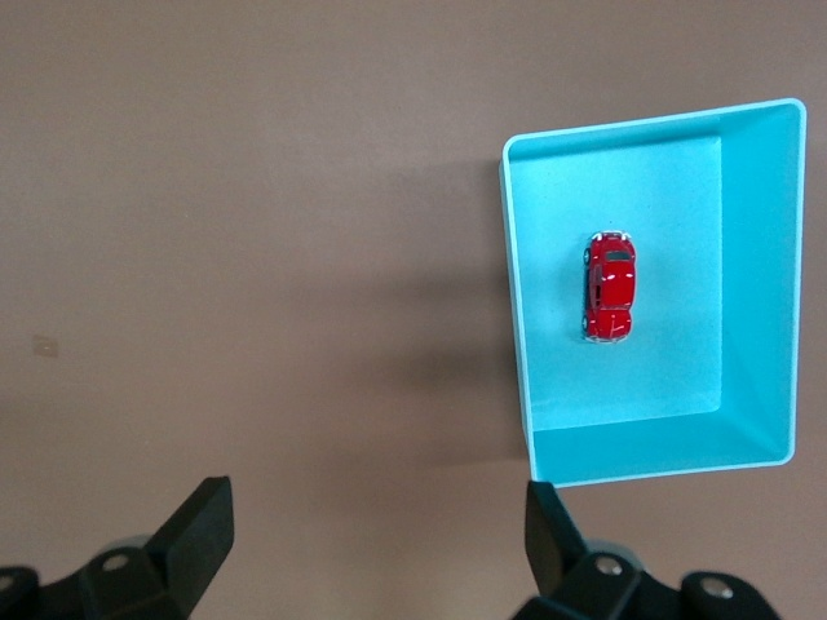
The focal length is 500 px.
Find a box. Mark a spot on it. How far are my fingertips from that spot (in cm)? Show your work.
Where the fingertips would meet: at (383, 494), depth ≈ 16.4 cm
Box: at (514, 297), depth ≈ 45.6 cm
Ahead = object depth - fingertip depth = 45.6 - 16.4 = 29.2 cm
Right of the fingertips ≈ 10.0 cm
Down from the fingertips ≈ -7.3 cm
Total distance = sqrt(ahead^2 + right^2 + down^2) = sqrt(29.2^2 + 10.0^2 + (-7.3)^2) = 31.7 cm
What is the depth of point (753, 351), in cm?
48.3
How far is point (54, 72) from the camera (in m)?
0.502
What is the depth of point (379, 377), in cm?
55.7
